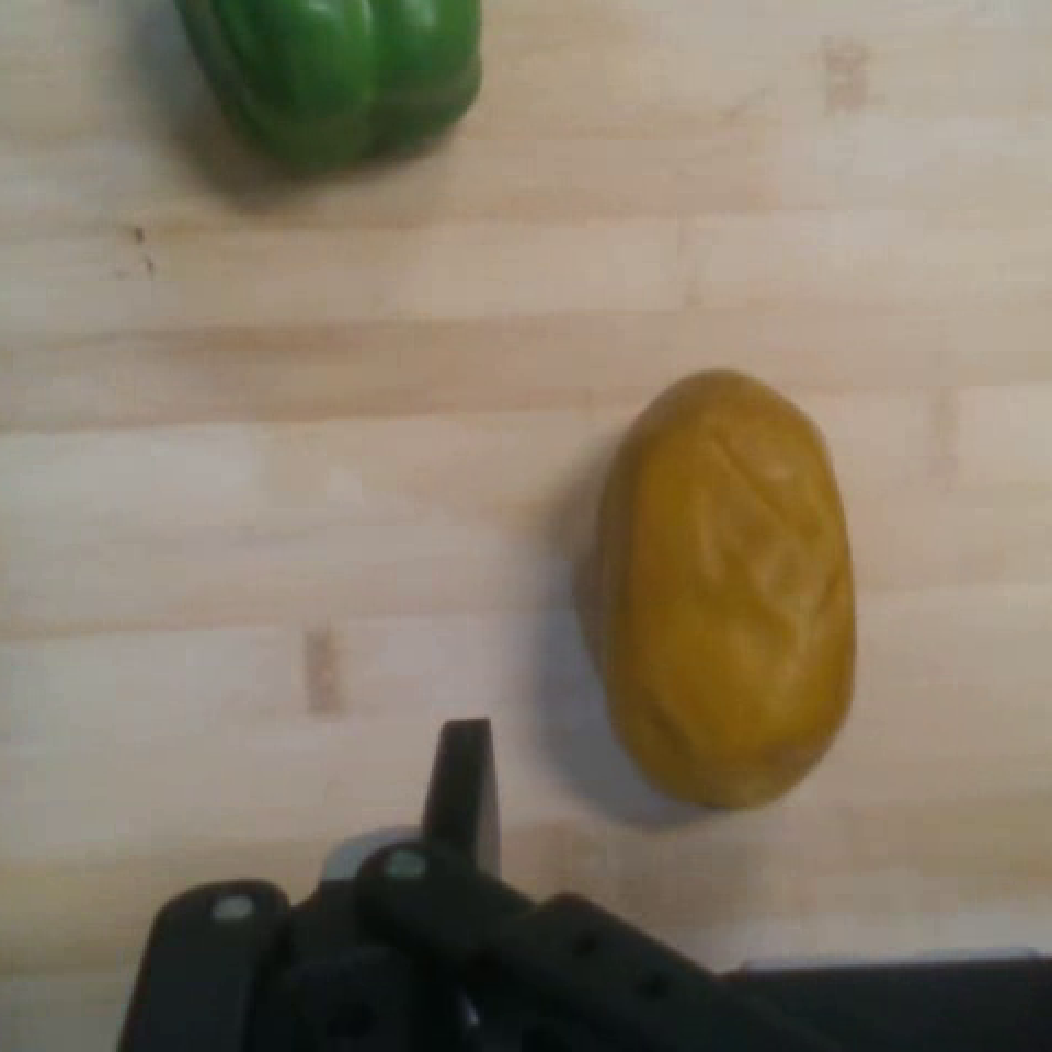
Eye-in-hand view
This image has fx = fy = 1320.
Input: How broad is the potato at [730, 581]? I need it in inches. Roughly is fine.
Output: 2 inches.
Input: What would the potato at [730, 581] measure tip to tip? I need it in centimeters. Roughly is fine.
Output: 9 centimeters.
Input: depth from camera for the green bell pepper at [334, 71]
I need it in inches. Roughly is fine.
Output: 11 inches.
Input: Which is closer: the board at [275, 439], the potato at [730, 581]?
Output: The potato.
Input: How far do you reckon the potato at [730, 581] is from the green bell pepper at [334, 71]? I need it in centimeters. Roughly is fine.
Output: 14 centimeters.
